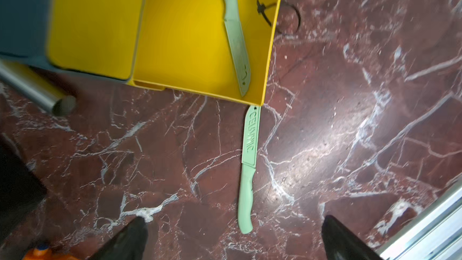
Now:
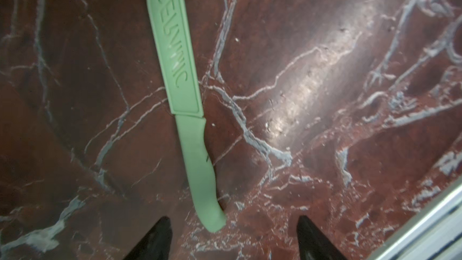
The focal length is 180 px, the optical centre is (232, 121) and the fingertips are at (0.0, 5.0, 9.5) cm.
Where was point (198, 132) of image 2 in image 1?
[251, 175]
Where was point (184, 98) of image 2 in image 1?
[249, 157]
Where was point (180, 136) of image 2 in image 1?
[241, 174]
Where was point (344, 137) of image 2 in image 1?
[323, 196]
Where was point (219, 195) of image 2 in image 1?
[251, 212]
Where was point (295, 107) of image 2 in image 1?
[299, 174]
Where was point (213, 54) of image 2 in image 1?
[265, 141]
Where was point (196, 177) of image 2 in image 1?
[244, 198]
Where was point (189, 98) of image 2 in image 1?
[251, 157]
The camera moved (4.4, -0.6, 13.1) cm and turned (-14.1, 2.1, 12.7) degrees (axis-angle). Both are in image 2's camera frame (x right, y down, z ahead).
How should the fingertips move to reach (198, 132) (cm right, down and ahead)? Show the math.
In image 1: (251, 175)
Lens distortion: small
Without the rotation = (251, 175) rotated by (14.1, -2.1, -12.7) degrees = (250, 125)
Disparity in x = 250 − 198 = 52 px
Pixels from centre = 250 − 232 = 18 px
Depth = (focal length × move right − pixels from centre × move ahead) / disparity = (180 × 4.4 − 18 × 13.1) / 52 = (792 − 235.8) / 52 = 556.2 / 52 = 10.7 cm
Right of the camera = (x − centre x) × depth / focal length = (198 − 232) × 10.7 / 180 = -2.0 cm
Down from the camera = (y − centre y) × depth / focal length = (132 − 121) × 10.7 / 180 = 0.7 cm
From the fingertips = (right, down, depth) − fingertips = (-2.0, 0.7, 10.7) − (0.0, 5.0, 9.5) = (-2.0, -4.3, 1.2) cm
Would closing now pinch that exact spot? no
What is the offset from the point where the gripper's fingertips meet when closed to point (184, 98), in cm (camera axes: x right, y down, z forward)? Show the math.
In image 1: (249, 157)
Lens distortion: small
Without the rotation = (249, 157) rotated by (14.1, -2.1, -12.7) degrees = (245, 109)
Disparity in x = 245 − 184 = 61 px
Pixels from centre = 245 − 232 = 13 px
Depth = (focal length × move right − pixels from centre × move ahead) / disparity = (180 × 4.4 − 13 × 13.1) / 61 = (792 − 170.3) / 61 = 621.7 / 61 = 10.2 cm
Right of the camera = (x − centre x) × depth / focal length = (184 − 232) × 10.2 / 180 = -2.7 cm
Down from the camera = (y − centre y) × depth / focal length = (98 − 121) × 10.2 / 180 = -1.3 cm
From the fingertips = (right, down, depth) − fingertips = (-2.7, -1.3, 10.2) − (0.0, 5.0, 9.5) = (-2.7, -6.3, 0.7) cm
Would closing now pinch that exact spot? no
